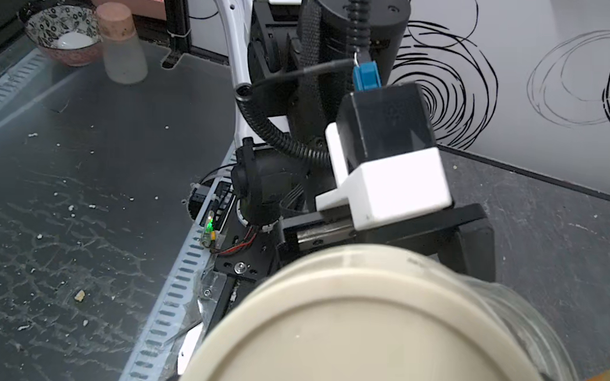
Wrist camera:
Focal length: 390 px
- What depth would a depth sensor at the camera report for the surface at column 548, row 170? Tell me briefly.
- 78.8 centimetres or so.
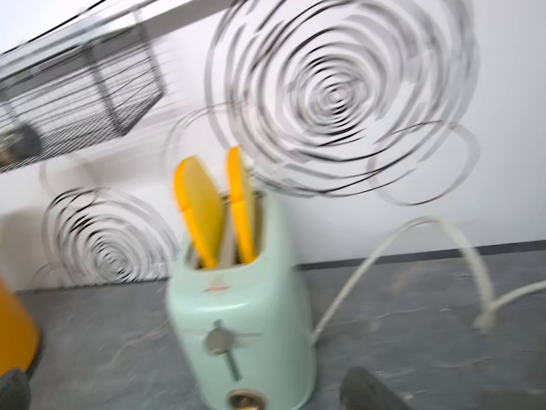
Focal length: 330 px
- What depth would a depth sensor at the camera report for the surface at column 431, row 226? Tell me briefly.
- 55.9 centimetres or so.
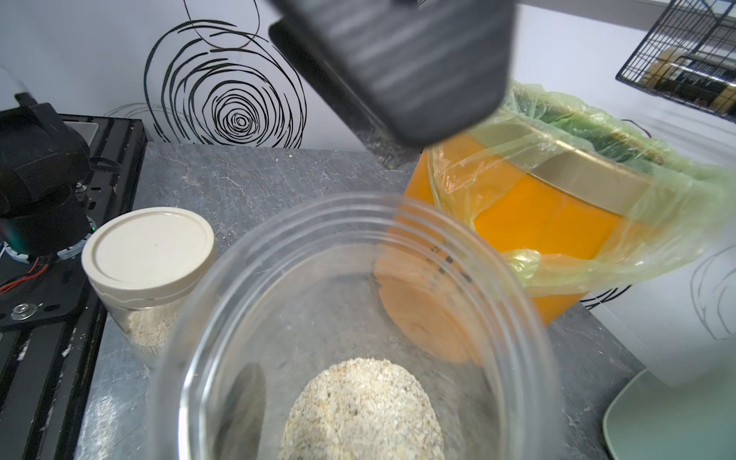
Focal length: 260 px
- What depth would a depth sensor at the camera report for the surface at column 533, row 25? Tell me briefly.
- 56.7 centimetres or so.
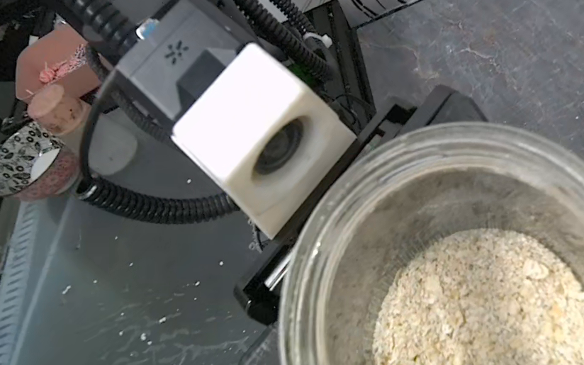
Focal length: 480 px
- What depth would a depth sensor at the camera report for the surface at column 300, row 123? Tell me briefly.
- 12.9 centimetres or so.
